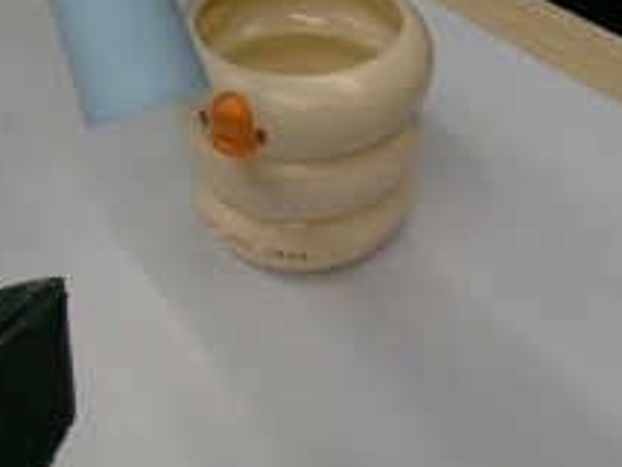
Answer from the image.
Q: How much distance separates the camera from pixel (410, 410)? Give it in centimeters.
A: Around 24.1cm.
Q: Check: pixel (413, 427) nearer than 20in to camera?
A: Yes.
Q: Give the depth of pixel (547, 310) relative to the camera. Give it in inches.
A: Around 10.6in.
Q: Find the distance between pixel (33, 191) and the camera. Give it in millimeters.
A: Around 321mm.
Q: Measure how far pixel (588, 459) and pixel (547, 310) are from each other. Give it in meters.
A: Around 0.065m.
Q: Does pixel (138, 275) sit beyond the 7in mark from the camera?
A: Yes.
